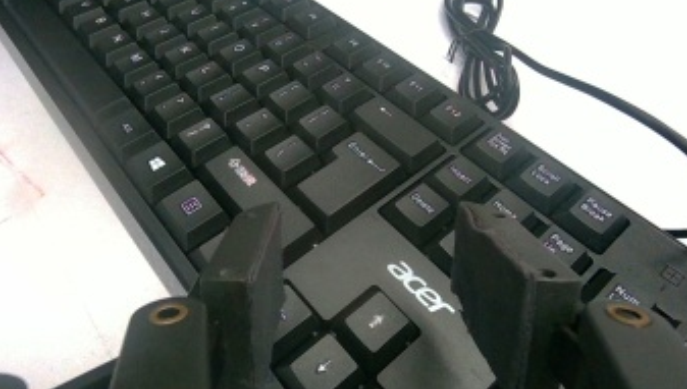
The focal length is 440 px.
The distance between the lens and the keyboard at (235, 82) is 18.8 centimeters.
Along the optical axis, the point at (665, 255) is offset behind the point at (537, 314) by 6.9 centimeters.
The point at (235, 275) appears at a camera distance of 7.2 centimeters.
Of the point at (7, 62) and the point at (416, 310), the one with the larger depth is the point at (7, 62).
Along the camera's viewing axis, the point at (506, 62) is 19.0 centimeters out.
